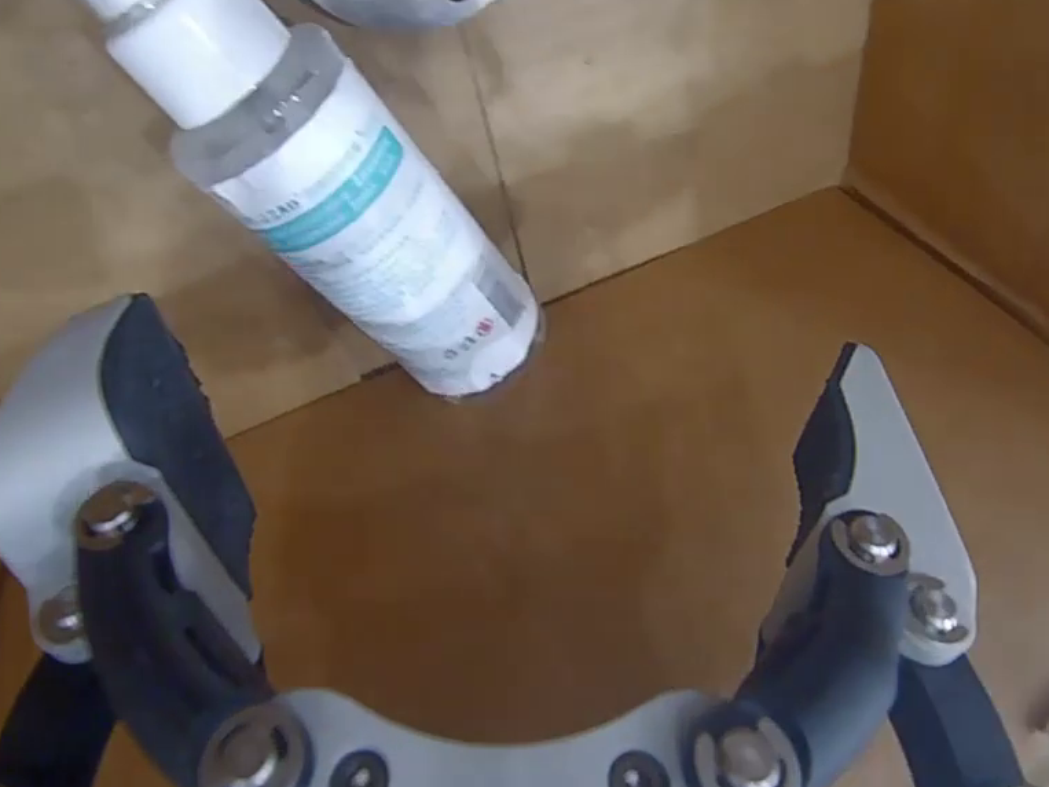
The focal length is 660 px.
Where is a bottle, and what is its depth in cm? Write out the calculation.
Pixel: (282, 123)
Endpoints: (188, 177), (343, 53)
Span in the image = √((343 - 188)² + (177 - 53)²) = 198 px
True span ≈ 3.7 cm
Distance from the camera = focal length × true span / span in the image = 660 × 3.7 / 198 = 12.3 cm
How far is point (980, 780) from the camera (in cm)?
6.8
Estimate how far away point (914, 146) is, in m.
0.185
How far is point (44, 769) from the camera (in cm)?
7.1
